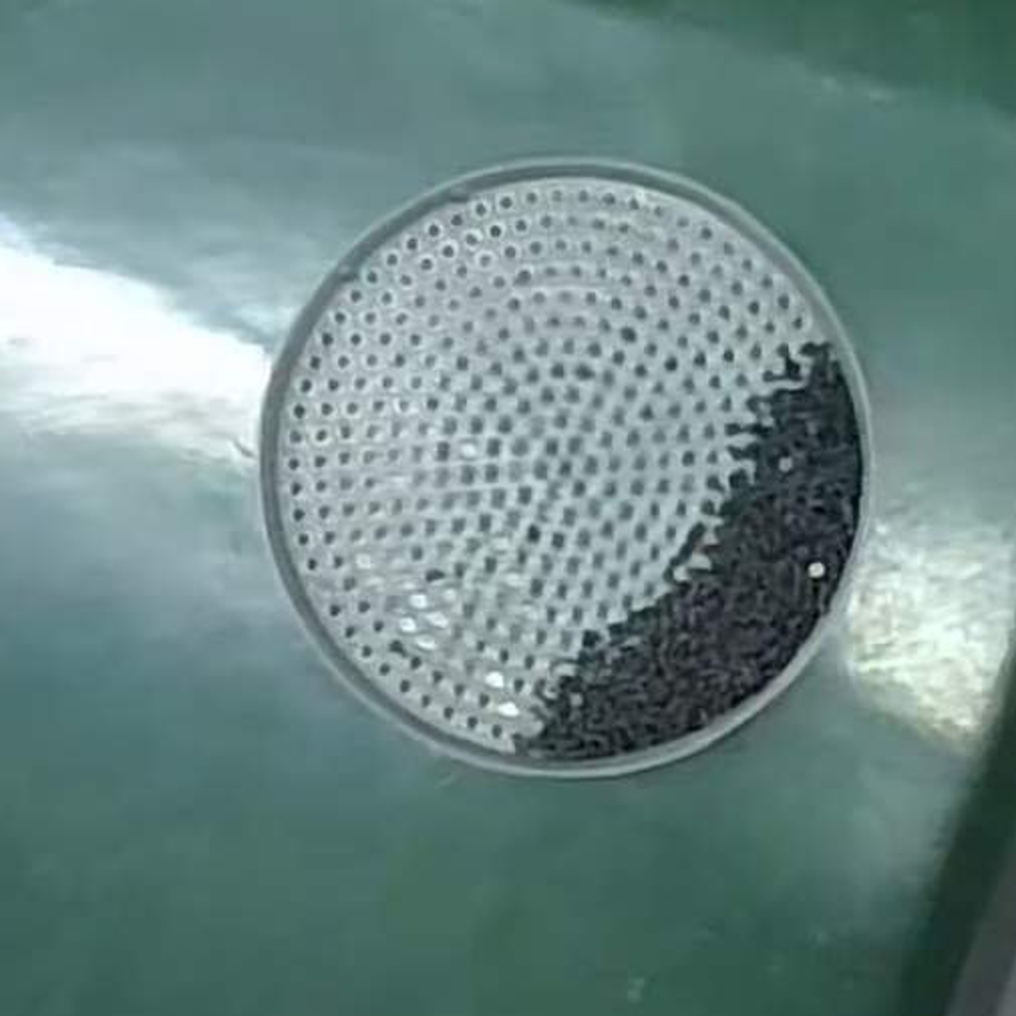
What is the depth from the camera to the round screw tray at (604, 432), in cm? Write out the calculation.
Edge pixels: (565, 161), (565, 776)
Actual size across the view: about 12.0 cm
Size in pixels = 776 - 161 = 615 px
Focal length: about 1570 px
Depth = focal length * actual size / size in pixels = 1570 * 12.0 / 615 = 30.6 cm
